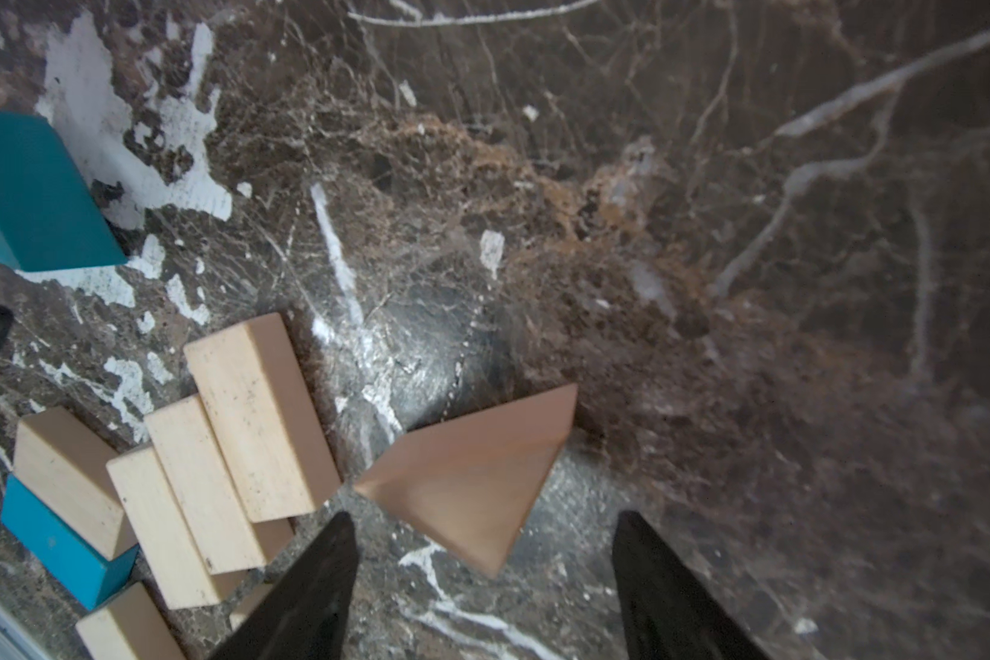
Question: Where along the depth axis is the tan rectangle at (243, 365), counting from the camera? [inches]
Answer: 4.9 inches

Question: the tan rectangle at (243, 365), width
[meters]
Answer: 0.032 meters

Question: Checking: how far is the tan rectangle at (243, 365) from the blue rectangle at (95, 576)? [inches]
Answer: 5.2 inches

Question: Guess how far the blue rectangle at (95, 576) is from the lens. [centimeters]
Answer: 16.9 centimeters

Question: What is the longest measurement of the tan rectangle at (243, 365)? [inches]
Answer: 2.3 inches

